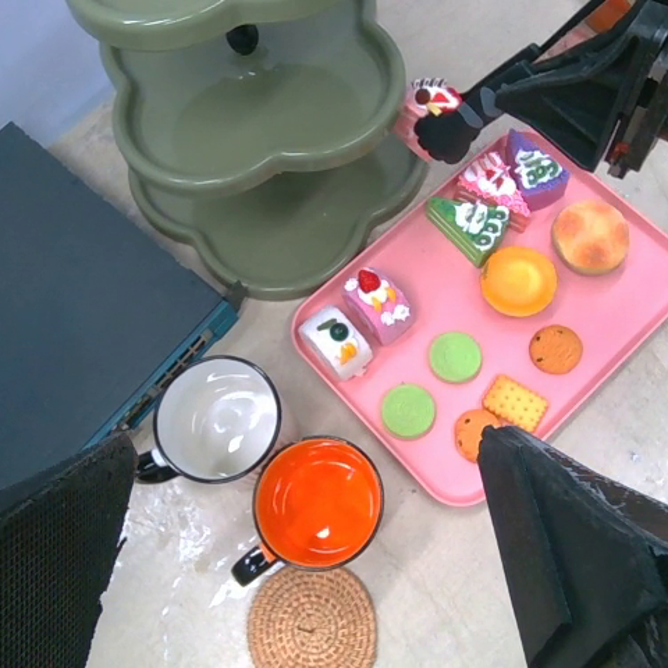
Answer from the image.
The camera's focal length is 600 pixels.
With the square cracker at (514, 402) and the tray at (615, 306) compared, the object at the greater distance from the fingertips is the tray.
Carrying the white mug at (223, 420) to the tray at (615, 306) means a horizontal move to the right in the frame.
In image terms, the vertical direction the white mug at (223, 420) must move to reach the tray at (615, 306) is up.
